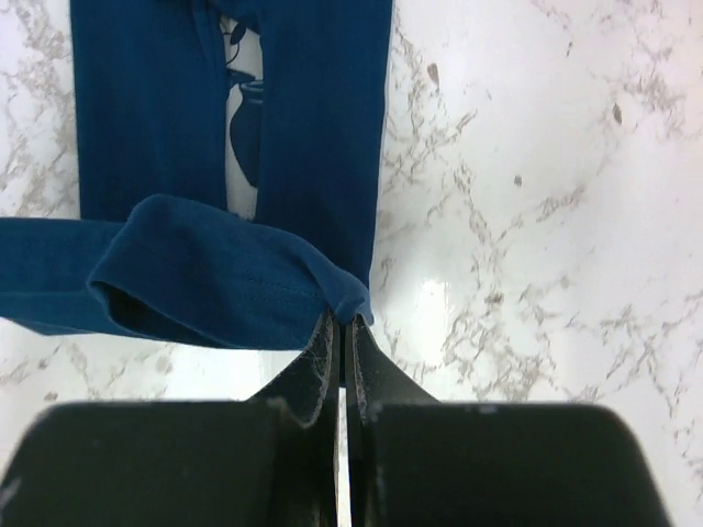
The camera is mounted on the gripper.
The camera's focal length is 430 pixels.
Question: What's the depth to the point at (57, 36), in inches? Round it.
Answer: The depth is 12 inches.

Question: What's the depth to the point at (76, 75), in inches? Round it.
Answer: The depth is 12 inches.

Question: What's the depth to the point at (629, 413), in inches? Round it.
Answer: The depth is 12 inches.

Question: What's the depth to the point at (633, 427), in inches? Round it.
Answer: The depth is 12 inches.

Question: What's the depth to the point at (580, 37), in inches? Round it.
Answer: The depth is 11 inches.

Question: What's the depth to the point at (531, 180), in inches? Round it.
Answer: The depth is 12 inches.

